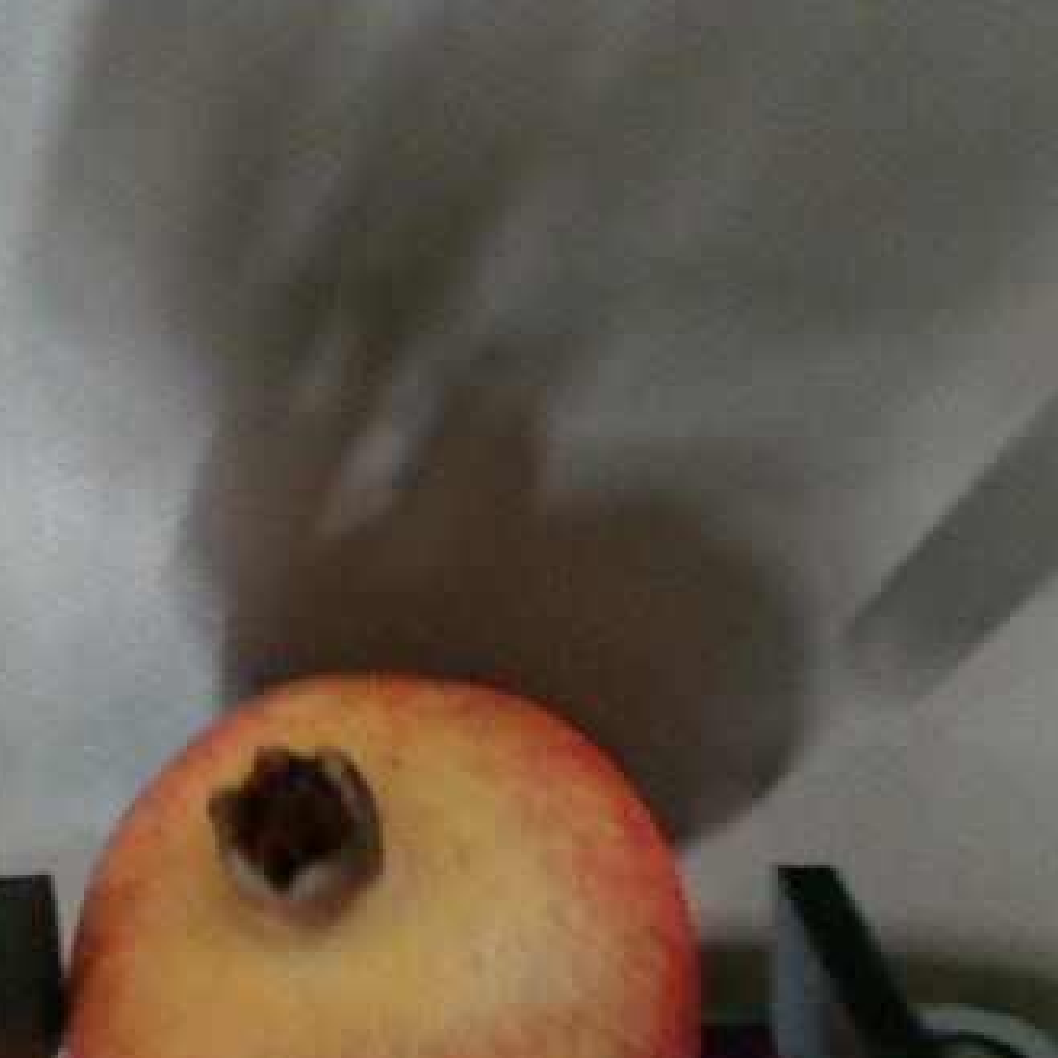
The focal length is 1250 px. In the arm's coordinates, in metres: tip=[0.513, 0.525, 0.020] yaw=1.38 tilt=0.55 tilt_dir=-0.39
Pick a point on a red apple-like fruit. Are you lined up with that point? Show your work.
Red apple-like fruit: at (384, 953)
Where the gripper would land: (443, 767)
Gap right in the picture ≈ 0.002 m
Gap up in the picture ≈ 0.029 m, ignoring height (the point only appears below the landing spot because of the viewpoint)
Picture right, in the arm's axes = (cos(yaw), sin(yaw)) = (cos(1.38), sin(1.38)) = (0.190, 0.982)
Picture up, in the arm's axes = (-sin(yaw), cos(yaw)) = (-0.982, 0.190)
Move = gap right × picture right + gap up × picture up = 0.002 × (0.190, 0.982) + 0.029 × (-0.982, 0.190) = (-0.028, 0.007) m
New position = tip + move = (0.513, 0.525) + (-0.028, 0.007) = (0.485, 0.532) m
Length of the move = √((-0.028)² + 0.007²) = 0.029 m
Lined up (within 0.02 m)? 0.029 ≥ 0.02, so no
